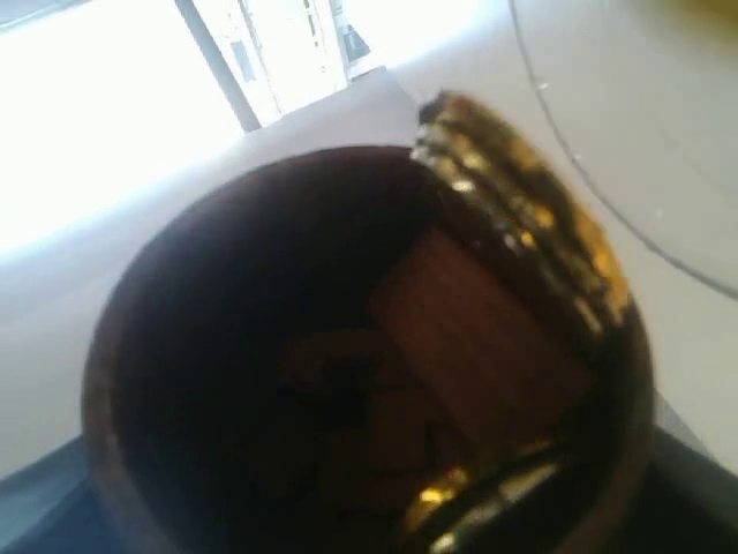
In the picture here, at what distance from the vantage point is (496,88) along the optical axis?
43.4cm

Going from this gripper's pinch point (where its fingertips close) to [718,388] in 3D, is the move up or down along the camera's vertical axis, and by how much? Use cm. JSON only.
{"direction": "down", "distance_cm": 6.7}

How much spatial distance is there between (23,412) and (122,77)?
4.037 ft

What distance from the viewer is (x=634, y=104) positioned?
10.5 cm

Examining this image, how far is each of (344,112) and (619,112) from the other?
0.565 meters

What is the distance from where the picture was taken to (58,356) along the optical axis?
55.5 centimetres

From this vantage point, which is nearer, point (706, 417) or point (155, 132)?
point (706, 417)

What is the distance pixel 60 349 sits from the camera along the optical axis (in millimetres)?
559

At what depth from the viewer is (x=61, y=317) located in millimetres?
580

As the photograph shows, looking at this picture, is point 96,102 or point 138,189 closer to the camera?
point 138,189

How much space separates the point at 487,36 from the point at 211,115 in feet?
3.692

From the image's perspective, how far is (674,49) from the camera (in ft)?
0.347

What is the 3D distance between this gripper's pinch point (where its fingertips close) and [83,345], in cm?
51.5

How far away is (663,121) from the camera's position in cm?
10.4

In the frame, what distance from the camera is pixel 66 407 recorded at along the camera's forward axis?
0.521 m

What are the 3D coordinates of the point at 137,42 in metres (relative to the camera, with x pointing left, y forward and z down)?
(0.632, 1.577, -0.576)

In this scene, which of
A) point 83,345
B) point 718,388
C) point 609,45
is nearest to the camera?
point 609,45

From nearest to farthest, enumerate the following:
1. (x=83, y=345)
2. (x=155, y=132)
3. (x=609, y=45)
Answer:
(x=609, y=45) < (x=83, y=345) < (x=155, y=132)

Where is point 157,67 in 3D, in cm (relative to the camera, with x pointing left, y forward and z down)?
(56.3, 153.5, -49.3)

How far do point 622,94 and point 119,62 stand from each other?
1698 millimetres

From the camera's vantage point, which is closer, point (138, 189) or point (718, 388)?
point (718, 388)

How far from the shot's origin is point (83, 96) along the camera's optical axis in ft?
5.047

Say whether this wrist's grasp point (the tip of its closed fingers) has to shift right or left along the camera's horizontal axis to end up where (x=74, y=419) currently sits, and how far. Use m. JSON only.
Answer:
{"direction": "left", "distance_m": 0.263}

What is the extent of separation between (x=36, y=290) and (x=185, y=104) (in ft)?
3.114

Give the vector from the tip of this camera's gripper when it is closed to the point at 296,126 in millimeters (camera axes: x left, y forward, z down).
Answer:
(83, 535, -176)

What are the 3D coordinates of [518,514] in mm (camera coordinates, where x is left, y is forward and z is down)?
(-18, 69, 32)
